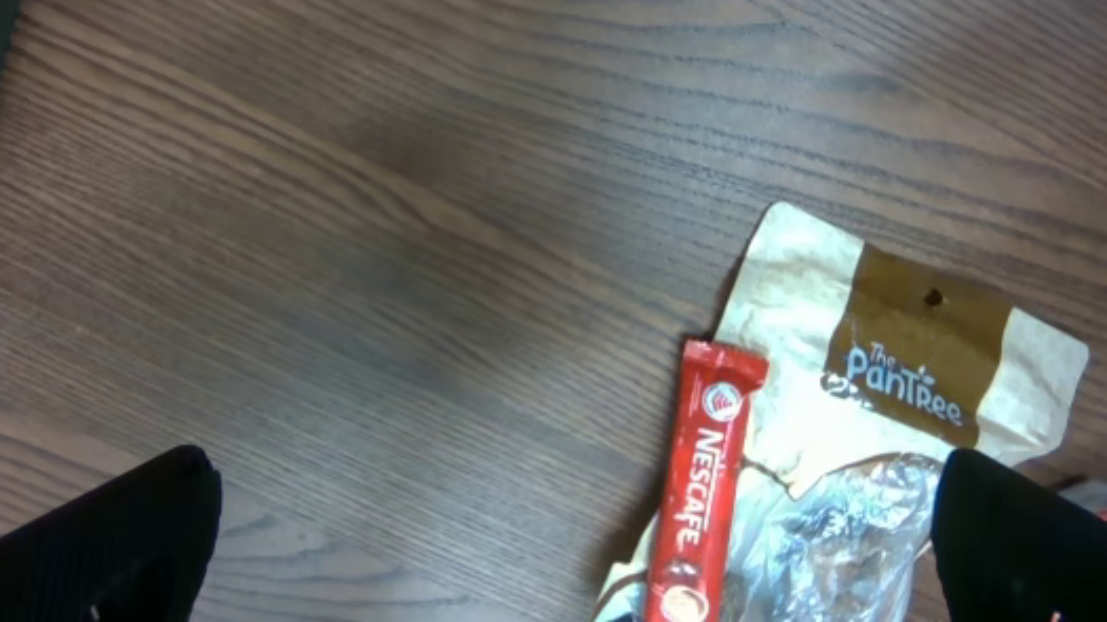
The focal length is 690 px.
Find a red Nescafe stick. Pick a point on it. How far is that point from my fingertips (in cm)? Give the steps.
Where the fingertips would meet: pixel (563, 486), depth ≈ 9.5 cm
Red Nescafe stick: pixel (724, 372), depth ≈ 27.5 cm
Forward = object depth − fingertip depth = 27.5 − 9.5 = 18.0 cm
Right of the fingertips ≈ 6.2 cm
Down from the fingertips ≈ 1.8 cm
Straight-line distance = √(forward² + right² + down²) = √(18.0² + 6.2² + 1.8²) = 19.1 cm
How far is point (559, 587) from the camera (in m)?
0.31
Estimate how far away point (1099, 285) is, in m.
0.29
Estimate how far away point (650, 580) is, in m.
0.28
